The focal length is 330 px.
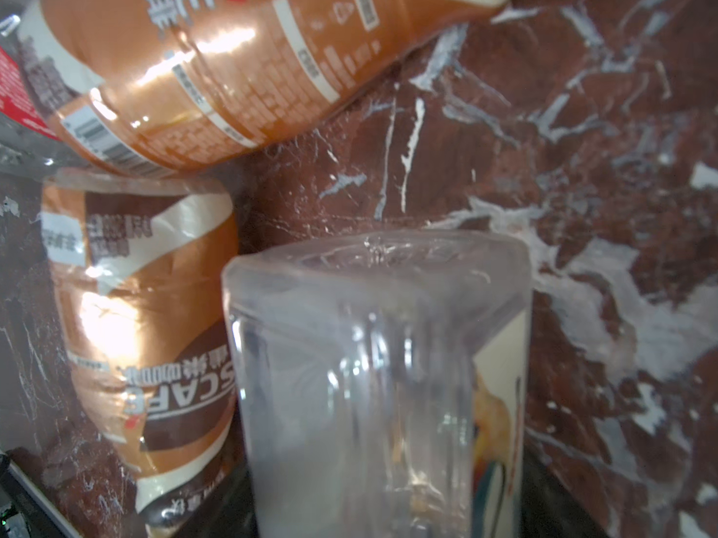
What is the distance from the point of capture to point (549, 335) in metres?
0.094

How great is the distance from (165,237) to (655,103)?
0.468 ft

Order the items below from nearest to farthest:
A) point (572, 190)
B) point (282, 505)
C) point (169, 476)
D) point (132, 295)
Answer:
point (282, 505) → point (572, 190) → point (132, 295) → point (169, 476)

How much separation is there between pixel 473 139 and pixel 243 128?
0.229ft

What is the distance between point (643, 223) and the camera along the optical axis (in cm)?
8.0

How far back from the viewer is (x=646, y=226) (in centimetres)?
8.0

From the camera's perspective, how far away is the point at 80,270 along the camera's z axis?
106 mm

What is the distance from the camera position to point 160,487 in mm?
141

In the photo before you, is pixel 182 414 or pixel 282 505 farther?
pixel 182 414

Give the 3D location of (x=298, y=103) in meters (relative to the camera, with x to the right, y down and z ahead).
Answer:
(-0.016, -0.043, 0.094)

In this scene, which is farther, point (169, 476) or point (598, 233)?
point (169, 476)

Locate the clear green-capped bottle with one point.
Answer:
[375,358]

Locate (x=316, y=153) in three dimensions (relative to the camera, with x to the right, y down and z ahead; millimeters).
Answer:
(-16, -43, 133)

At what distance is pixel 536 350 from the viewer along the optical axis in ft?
0.314

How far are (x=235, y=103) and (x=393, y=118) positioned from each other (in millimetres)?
51

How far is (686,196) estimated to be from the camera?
0.076 m

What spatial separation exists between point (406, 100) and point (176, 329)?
0.349 feet

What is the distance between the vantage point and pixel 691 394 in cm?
7.7
